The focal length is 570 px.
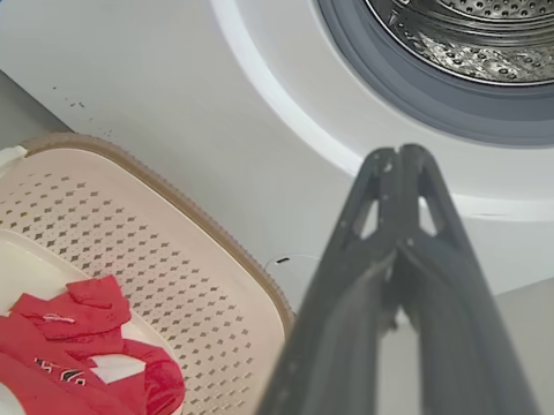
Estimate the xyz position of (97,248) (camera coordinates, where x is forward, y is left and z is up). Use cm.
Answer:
(59.0, 16.4, -3.6)

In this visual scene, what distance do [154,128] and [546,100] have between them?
0.380 metres

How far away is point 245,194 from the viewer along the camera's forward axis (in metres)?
0.615

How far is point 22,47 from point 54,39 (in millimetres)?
41

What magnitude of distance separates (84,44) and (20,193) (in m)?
0.140

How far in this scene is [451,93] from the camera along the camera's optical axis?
495 millimetres

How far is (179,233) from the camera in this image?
21.86 inches

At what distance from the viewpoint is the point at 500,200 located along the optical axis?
53.4 centimetres

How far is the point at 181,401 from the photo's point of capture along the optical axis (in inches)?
23.22

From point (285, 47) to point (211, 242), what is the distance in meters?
0.191

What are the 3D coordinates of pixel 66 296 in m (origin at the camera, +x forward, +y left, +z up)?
(0.577, 0.185, -0.078)

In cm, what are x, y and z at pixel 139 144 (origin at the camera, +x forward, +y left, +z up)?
(61.2, 13.6, 6.5)

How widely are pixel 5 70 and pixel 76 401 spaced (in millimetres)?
346

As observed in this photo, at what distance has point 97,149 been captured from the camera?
49.6 cm

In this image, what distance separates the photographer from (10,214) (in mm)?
561

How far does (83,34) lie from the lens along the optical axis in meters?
0.533

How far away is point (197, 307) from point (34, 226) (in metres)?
0.167

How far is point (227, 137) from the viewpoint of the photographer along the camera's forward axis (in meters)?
0.566
